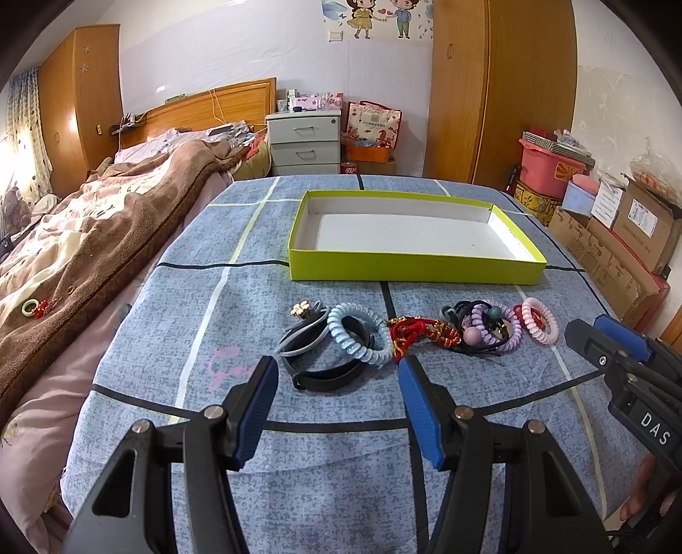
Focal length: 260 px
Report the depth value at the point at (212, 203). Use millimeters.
385 mm.
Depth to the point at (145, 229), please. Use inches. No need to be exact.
19 in.
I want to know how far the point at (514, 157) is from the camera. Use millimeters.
870 mm.
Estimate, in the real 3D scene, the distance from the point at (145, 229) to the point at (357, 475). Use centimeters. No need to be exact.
63 cm.
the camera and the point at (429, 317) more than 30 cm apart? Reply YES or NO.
NO.
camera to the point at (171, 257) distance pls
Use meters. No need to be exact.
0.27 m.
